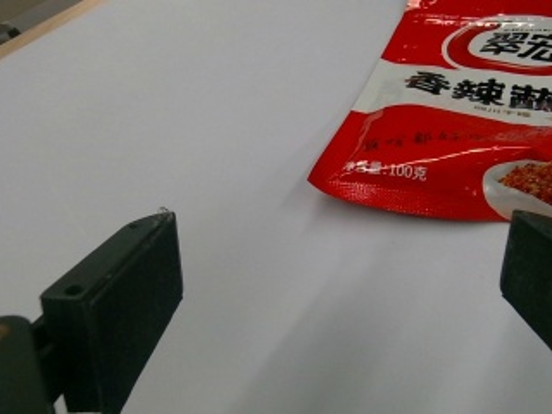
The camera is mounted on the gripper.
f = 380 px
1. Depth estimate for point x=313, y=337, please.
14.5 centimetres
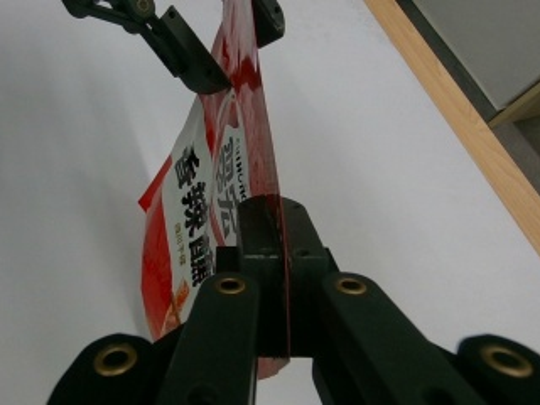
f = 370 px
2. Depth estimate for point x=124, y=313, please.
25.7 centimetres
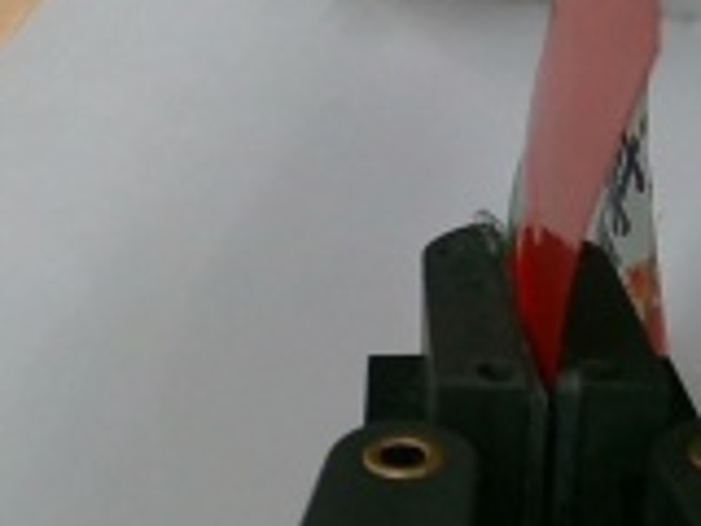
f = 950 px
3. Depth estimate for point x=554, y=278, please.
9.1 centimetres
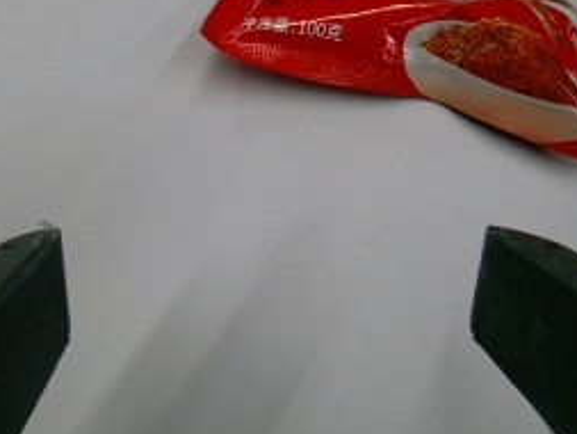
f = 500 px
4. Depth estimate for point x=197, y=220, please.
15.8 centimetres
